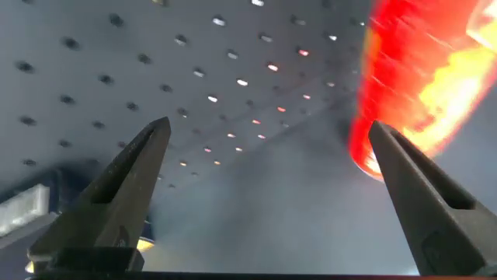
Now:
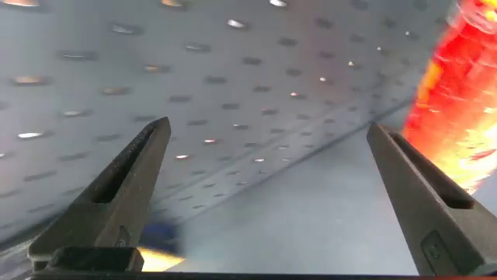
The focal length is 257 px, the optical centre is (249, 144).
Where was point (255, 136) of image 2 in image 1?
[229, 108]
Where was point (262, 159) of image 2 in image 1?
[236, 135]
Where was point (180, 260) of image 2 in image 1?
[154, 244]
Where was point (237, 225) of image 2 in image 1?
[212, 203]
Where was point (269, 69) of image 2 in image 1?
[240, 32]
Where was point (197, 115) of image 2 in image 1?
[167, 80]
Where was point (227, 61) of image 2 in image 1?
[196, 18]
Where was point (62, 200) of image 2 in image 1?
[18, 173]
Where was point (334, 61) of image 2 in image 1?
[306, 29]
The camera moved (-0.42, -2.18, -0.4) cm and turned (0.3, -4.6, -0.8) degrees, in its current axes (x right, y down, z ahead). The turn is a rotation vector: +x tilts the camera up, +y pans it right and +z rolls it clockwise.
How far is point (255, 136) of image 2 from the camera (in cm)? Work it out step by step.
Same point in image 1: (229, 108)
Lens distortion: small
With the camera's turn undone = (229, 108) rotated by (-0.3, 4.6, 0.8) degrees = (250, 109)
Parallax in y = 109 - 136 = -27 px
Pixels from centre = 109 - 144 = -35 px
Depth = (focal length × move down - pixels from centre × move ahead) / parallax = (257 × (-2.18) - (-35) × (-0.4)) / (-27) = (-560.26 - 14) / (-27) = -574.26 / (-27) = 21.3 cm
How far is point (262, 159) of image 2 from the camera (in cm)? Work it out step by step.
Same point in image 1: (236, 135)
Lens distortion: small
With the camera's turn undone = (236, 135) rotated by (-0.3, 4.6, 0.8) degrees = (257, 136)
Parallax in y = 136 - 159 = -23 px
Pixels from centre = 136 - 144 = -8 px
Depth = (focal length × move down - pixels from centre × move ahead) / parallax = (257 × (-2.18) - (-8) × (-0.4)) / (-23) = (-560.26 - 3.2) / (-23) = -563.46 / (-23) = 24.5 cm
